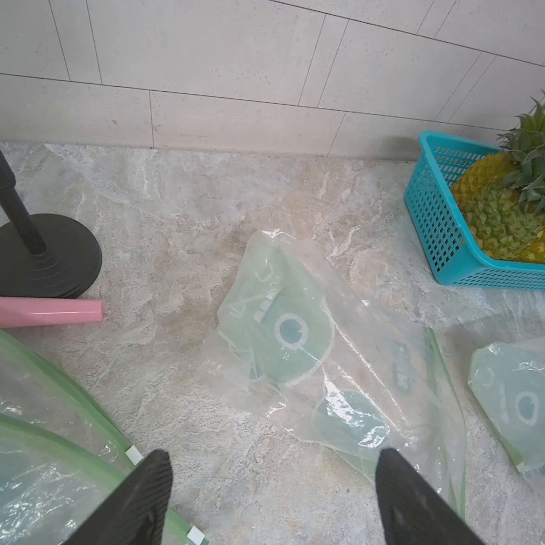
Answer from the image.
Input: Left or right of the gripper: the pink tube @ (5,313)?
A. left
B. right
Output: A
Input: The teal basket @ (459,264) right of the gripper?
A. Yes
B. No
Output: A
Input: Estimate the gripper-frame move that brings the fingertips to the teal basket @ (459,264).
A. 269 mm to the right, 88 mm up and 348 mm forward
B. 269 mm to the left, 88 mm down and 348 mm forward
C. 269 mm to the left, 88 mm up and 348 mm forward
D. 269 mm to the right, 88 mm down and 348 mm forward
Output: D
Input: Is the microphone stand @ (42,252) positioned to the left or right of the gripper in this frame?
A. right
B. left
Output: B
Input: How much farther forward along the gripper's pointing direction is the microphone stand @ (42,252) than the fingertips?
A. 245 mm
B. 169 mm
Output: A
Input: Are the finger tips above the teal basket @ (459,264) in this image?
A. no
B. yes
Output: A
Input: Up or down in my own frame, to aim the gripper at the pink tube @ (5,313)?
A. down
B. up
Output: A
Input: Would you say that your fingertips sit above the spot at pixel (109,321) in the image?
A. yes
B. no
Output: B
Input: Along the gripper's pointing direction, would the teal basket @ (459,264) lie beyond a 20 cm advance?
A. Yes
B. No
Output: A
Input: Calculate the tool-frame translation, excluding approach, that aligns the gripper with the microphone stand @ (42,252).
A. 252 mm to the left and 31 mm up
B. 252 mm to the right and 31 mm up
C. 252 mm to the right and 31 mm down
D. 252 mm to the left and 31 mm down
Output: D
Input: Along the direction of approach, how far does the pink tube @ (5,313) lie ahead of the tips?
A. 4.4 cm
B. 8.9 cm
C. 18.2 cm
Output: C
